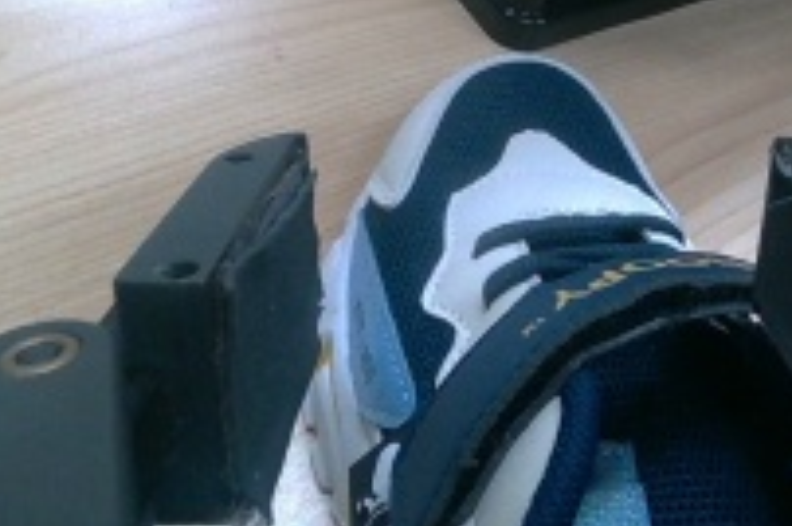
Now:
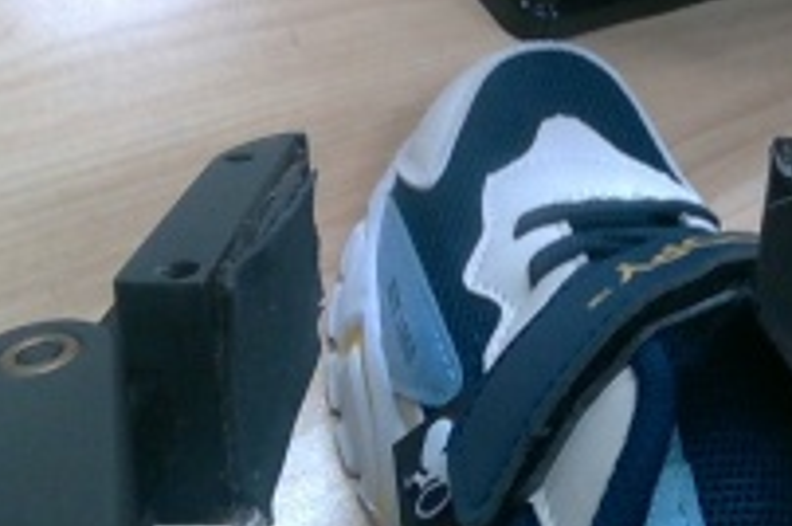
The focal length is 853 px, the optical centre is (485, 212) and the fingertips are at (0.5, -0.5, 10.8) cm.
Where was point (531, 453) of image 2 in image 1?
[459, 484]
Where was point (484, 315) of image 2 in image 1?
[439, 338]
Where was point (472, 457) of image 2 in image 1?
[410, 485]
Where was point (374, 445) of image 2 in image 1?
[341, 464]
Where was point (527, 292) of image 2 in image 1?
[481, 313]
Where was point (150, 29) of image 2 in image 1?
[137, 50]
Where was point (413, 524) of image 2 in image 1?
out of view
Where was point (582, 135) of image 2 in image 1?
[551, 149]
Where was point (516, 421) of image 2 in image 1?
[448, 451]
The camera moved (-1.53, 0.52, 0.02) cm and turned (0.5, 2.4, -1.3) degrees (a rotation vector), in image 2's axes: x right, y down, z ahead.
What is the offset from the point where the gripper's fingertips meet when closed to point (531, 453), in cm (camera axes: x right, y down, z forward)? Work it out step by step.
Match in image 1: (459, 484)
Lens distortion: small
Corrected for the turn = (459, 484) rotated by (-0.5, -2.4, 1.3) degrees = (417, 492)
Parallax in x = 417 − 531 = -114 px
Pixels from centre = 417 − 485 = -68 px
Depth = (focal length × move right − pixels from centre × move ahead) ÷ parallax = (853 × (-1.53) − (-68) × 0.02) ÷ (-114) = (-1305.09 − (-1.36)) ÷ (-114) = -1303.73 ÷ (-114) = 11.4 cm
Right of the camera = (x − centre x) × depth ÷ focal length = (531 − 485) × 11.4 ÷ 853 = 0.6 cm
Down from the camera = (y − centre y) × depth ÷ focal length = (453 − 212) × 11.4 ÷ 853 = 3.2 cm
From the fingertips = (right, down, depth) − fingertips = (0.6, 3.2, 11.4) − (0.5, -0.5, 10.8) = (0.1, 3.7, 0.6) cm
Would the fingertips close on that exact spot? no
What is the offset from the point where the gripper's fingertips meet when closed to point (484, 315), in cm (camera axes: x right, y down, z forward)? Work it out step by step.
Match in image 1: (439, 338)
Lens distortion: small
Corrected for the turn = (439, 338) rotated by (-0.5, -2.4, 1.3) degrees = (400, 345)
Parallax in x = 400 − 484 = -84 px
Pixels from centre = 400 − 485 = -85 px
Depth = (focal length × move right − pixels from centre × move ahead) ÷ parallax = (853 × (-1.53) − (-85) × 0.02) ÷ (-84) = (-1305.09 − (-1.7)) ÷ (-84) = -1303.39 ÷ (-84) = 15.5 cm
Right of the camera = (x − centre x) × depth ÷ focal length = (484 − 485) × 15.5 ÷ 853 = 0.0 cm
Down from the camera = (y − centre y) × depth ÷ focal length = (315 − 212) × 15.5 ÷ 853 = 1.9 cm
From the fingertips = (right, down, depth) − fingertips = (0.0, 1.9, 15.5) − (0.5, -0.5, 10.8) = (-0.5, 2.4, 4.7) cm
Would the fingertips close on that exact spot? no
